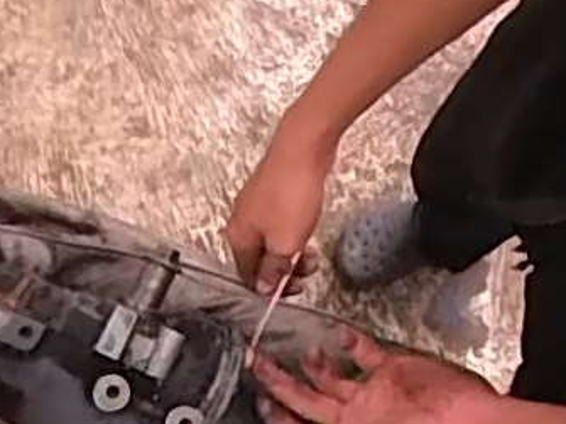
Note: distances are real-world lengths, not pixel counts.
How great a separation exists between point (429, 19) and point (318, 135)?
0.098 metres

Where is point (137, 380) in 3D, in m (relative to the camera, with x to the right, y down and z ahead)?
(-0.090, 0.104, 0.583)

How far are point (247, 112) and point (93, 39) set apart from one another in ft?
0.830

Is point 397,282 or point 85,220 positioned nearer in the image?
point 85,220

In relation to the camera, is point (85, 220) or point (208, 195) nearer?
point (85, 220)

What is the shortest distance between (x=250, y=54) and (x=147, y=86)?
0.160m

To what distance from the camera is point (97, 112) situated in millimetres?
1356

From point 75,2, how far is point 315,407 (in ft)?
3.103

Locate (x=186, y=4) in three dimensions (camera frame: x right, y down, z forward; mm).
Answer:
(-141, -304, 1360)

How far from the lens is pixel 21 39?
1.378 metres

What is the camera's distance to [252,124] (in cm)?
136.7

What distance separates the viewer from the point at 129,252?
807 mm

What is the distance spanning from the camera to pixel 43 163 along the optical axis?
1.357 metres

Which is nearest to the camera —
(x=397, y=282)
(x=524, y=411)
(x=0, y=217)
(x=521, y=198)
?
(x=524, y=411)

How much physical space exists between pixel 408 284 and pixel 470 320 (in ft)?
0.319

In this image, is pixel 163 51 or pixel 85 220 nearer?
pixel 85 220

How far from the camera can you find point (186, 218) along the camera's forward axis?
1347mm

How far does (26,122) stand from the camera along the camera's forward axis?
4.445 ft

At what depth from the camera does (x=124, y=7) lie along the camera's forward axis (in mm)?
1388

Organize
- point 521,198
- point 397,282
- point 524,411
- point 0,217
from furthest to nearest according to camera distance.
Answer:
point 397,282 > point 0,217 > point 521,198 > point 524,411

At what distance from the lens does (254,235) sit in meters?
0.618

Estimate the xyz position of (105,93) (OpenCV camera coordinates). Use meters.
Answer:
(-0.260, -0.173, 1.363)

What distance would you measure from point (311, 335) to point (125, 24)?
76.6cm
